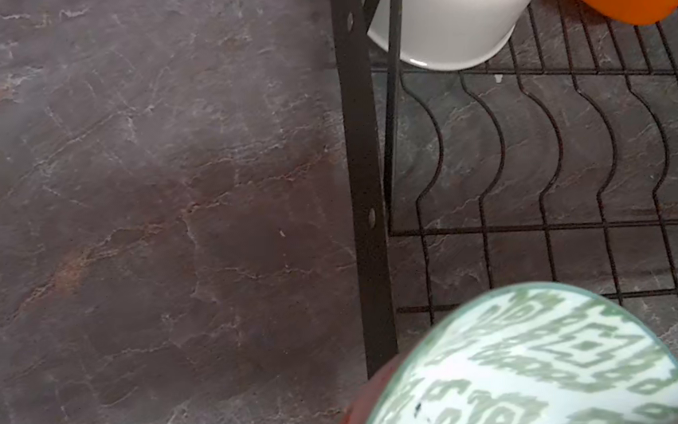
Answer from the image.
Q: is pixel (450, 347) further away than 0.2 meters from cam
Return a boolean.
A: False
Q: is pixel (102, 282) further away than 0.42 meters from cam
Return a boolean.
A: False
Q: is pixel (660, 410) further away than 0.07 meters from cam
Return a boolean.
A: True
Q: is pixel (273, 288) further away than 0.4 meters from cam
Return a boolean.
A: False
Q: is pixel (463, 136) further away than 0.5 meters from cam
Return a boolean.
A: False
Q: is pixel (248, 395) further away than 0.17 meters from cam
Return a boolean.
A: True
